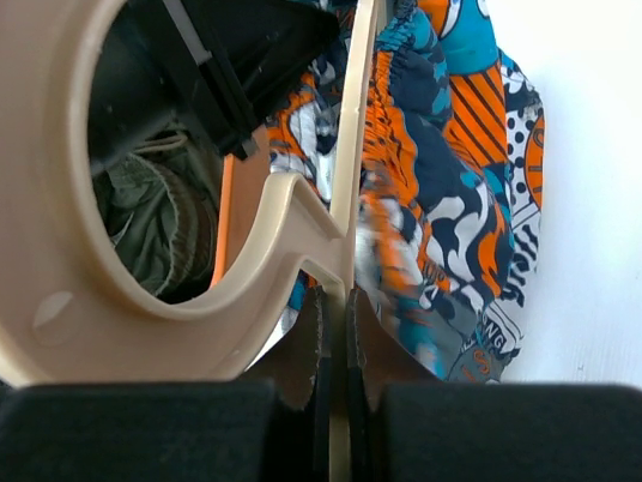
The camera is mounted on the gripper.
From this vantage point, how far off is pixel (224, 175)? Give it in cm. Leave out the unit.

42.8

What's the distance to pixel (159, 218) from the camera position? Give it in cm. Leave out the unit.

52.1

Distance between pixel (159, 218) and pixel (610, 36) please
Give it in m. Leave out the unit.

0.542

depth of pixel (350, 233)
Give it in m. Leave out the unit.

0.152

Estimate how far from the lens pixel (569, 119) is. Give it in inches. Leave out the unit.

19.7

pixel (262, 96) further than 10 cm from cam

Yes.

